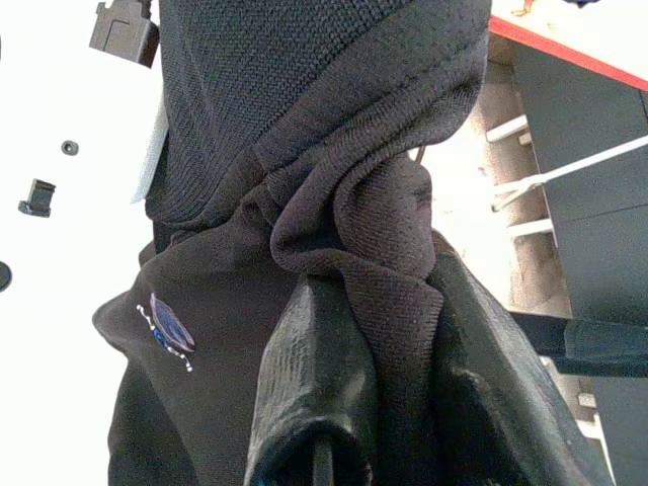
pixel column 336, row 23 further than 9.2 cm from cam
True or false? False
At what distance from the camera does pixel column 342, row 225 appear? Approx. 7.0 cm
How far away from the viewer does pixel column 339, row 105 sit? Approx. 7.1 cm
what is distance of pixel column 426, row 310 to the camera Approx. 6.1 cm
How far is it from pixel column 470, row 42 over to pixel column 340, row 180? Approx. 3.0 cm
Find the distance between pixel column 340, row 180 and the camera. Approx. 7.1 cm
